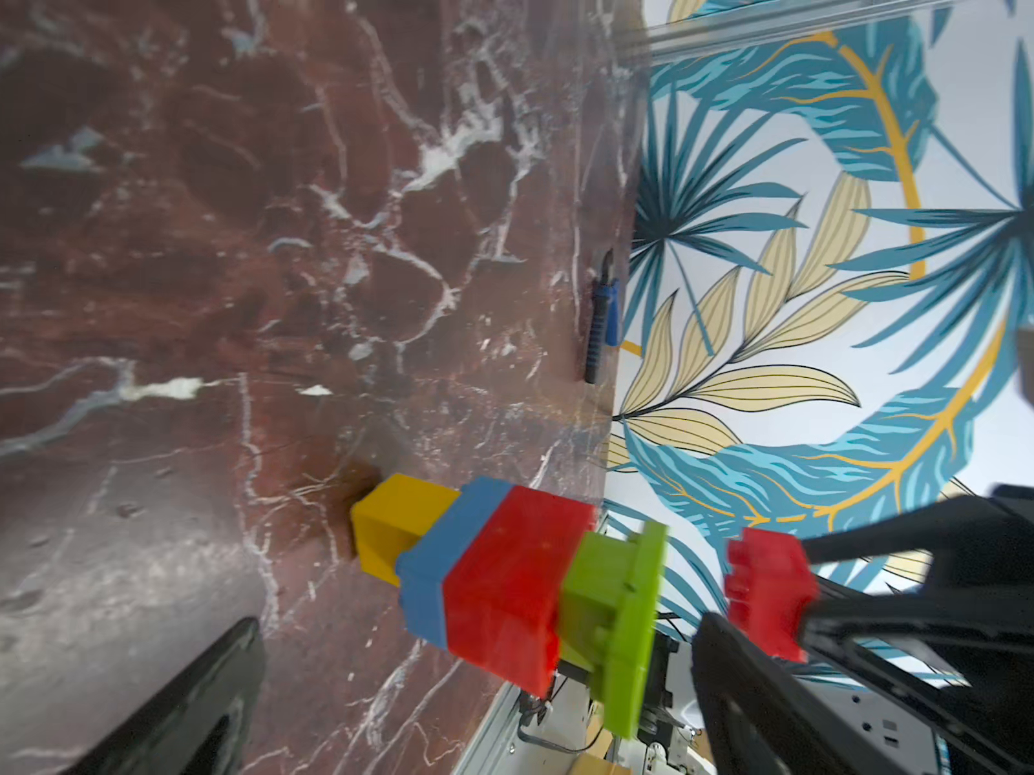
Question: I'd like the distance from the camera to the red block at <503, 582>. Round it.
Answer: 15 cm

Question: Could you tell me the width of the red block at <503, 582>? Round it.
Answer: 4 cm

